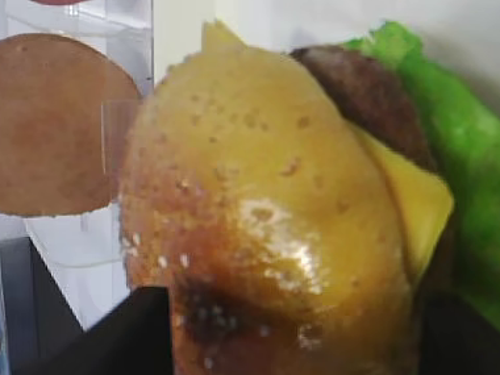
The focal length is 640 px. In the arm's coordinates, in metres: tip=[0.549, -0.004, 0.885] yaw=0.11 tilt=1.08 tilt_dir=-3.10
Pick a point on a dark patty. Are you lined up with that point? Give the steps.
Dark patty: pixel (367, 92)
Spot straight below the gripper: (302, 322)
Gap right in the picture: about -0.018 m (measured parallel to the ground, though from here the point appears right of the landing spot)
Gap up in the picture: about 0.039 m
Picture right, in the arm's axes = (cos(yaw), sin(yaw)) = (cos(0.11), sin(0.11)) = (0.994, 0.110)
Picture up, in the arm's axes = (-sin(yaw), cos(yaw)) = (-0.110, 0.994)
Move = gap right * picture right + gap up * picture up = -0.018 * (0.994, 0.110) + 0.039 * (-0.110, 0.994) = (-0.022, 0.037) m
Goal = tip + move = (0.549, -0.004) + (-0.022, 0.037) = (0.527, 0.033) m
Length of the move = sqrt((-0.022)^2 + 0.037^2) = 0.043 m
Lined up (within 0.02 m)? 0.043 >= 0.02, so no
